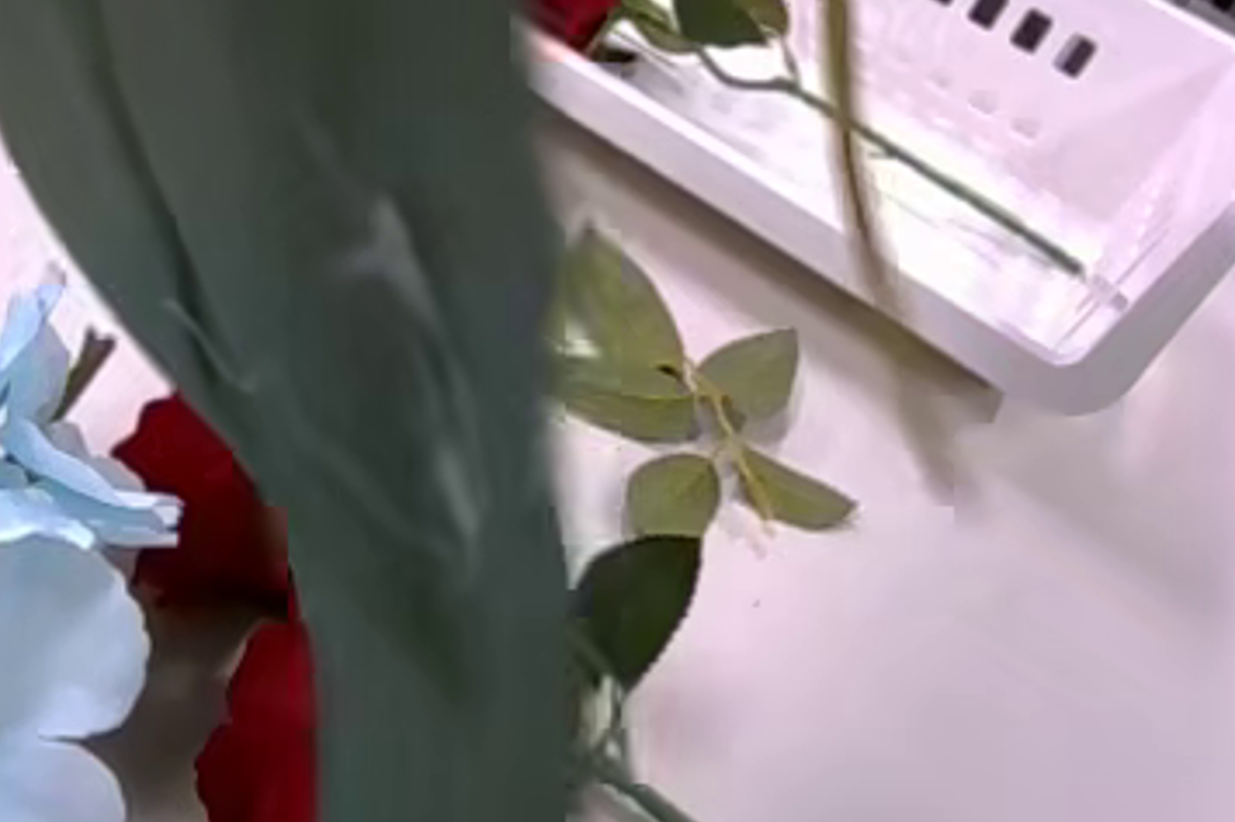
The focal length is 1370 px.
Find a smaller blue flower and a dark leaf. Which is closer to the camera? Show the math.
Smaller blue flower: at (53, 480), depth ≈ 22.1 cm
Dark leaf: at (629, 605), depth ≈ 30.5 cm
Compare the depths: 22.1 < 30.5
Closer to the camera: smaller blue flower
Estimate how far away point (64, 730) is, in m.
0.20
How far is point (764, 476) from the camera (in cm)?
45.4
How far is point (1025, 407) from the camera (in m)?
0.55
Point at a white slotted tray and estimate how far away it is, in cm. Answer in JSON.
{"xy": [1150, 150], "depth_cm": 67.4}
